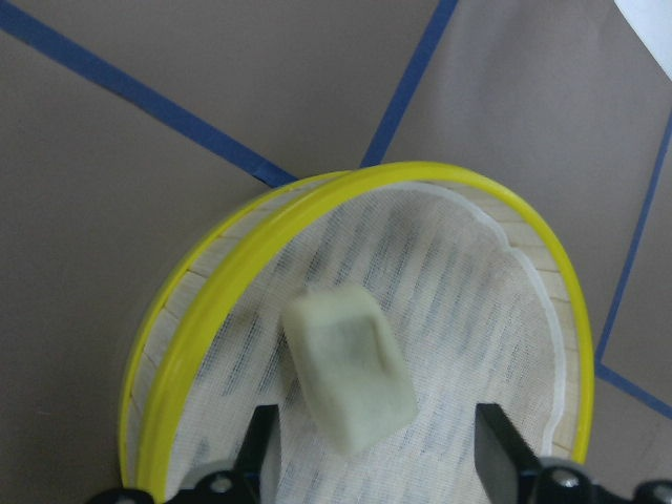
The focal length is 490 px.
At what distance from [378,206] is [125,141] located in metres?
0.11

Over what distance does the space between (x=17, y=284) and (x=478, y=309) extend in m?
0.21

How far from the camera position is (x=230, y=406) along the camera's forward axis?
197mm

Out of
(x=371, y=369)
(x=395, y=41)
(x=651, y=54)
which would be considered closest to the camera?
(x=371, y=369)

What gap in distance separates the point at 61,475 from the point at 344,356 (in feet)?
0.39

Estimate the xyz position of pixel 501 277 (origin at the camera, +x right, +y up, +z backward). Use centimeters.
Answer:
(8.6, -1.4, -25.9)

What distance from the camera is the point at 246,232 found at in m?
0.18

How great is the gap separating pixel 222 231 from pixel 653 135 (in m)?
0.35

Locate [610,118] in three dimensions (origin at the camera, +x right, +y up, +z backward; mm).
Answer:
(195, 96, -349)

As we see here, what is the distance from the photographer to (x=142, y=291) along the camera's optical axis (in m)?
0.20

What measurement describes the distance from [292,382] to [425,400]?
7.6 cm

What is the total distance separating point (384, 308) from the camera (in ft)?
0.76

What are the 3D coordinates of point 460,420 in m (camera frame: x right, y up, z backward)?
(0.063, -0.090, -0.257)

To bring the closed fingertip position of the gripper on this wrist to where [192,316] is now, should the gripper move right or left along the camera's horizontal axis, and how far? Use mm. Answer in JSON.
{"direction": "left", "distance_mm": 58}

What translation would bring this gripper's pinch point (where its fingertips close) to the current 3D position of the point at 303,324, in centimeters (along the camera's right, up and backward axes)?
(-2.7, 2.8, -4.3)

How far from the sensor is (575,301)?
10.14 inches

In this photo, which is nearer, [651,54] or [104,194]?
[104,194]

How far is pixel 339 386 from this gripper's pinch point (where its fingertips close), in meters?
0.05

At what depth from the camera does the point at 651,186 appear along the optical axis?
38.2 centimetres

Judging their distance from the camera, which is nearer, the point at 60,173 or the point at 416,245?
the point at 60,173

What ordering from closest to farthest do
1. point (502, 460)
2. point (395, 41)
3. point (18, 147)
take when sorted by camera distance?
point (502, 460) < point (18, 147) < point (395, 41)

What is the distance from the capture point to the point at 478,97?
0.929 ft

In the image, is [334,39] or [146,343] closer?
[146,343]

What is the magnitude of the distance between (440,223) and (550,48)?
0.17m

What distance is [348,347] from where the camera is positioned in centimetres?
21.2

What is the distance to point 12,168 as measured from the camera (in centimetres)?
17.3

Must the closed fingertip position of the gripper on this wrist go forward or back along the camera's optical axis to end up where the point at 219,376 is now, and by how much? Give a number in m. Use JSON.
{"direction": "forward", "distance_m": 0.035}
